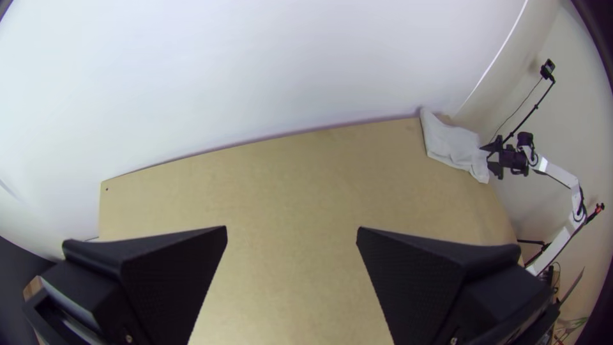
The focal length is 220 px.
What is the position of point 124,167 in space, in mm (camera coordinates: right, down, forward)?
(-389, -19, 405)

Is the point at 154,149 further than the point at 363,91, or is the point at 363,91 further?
the point at 363,91

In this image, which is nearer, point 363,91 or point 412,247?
point 412,247

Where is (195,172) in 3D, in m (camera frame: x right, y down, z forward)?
(-0.212, -0.005, 0.450)

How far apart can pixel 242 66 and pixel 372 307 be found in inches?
20.08

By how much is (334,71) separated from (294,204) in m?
0.294

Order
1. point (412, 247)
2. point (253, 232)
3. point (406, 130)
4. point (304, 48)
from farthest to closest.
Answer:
1. point (406, 130)
2. point (253, 232)
3. point (304, 48)
4. point (412, 247)

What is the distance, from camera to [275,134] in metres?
0.540

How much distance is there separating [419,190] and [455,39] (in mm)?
477

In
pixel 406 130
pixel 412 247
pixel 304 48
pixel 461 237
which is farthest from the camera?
pixel 406 130

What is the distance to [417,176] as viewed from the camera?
53.7 centimetres

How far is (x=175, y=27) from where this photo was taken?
23.0cm

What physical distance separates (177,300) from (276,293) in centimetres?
33.9

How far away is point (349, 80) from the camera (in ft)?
1.536

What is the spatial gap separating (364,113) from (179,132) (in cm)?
49.2

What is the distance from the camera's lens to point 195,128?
419 mm

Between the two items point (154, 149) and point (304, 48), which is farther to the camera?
point (154, 149)

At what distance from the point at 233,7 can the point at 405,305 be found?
0.362 meters

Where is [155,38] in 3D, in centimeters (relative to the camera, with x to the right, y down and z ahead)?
(-19.8, -19.8, 22.6)

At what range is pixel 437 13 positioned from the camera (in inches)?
13.04

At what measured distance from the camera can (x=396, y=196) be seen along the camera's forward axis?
0.493 meters

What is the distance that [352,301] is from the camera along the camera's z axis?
0.360 metres

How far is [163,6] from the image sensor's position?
0.629 feet
